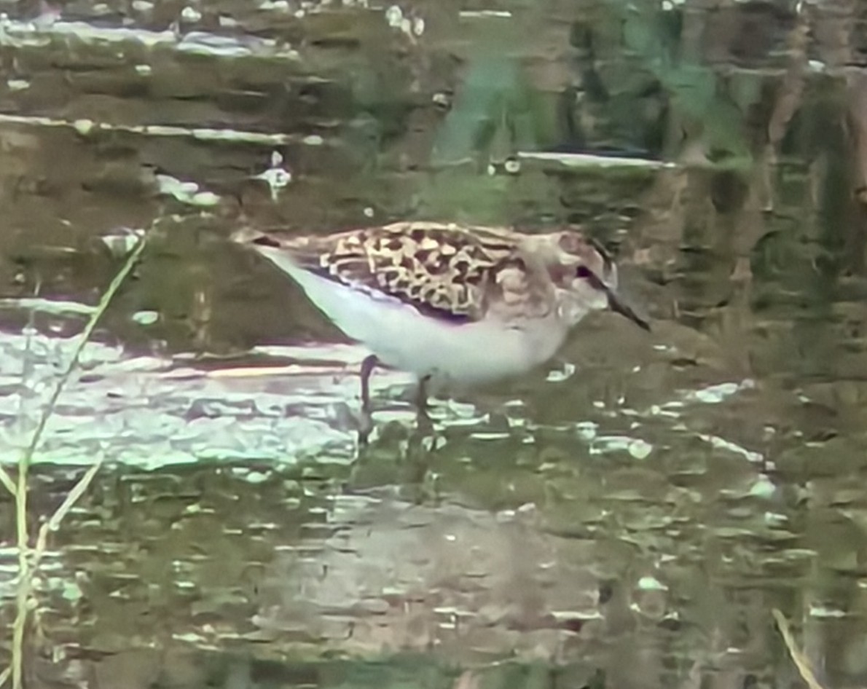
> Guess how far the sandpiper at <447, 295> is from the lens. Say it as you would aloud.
sixty-one centimetres
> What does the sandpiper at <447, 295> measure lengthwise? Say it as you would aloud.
thirteen centimetres
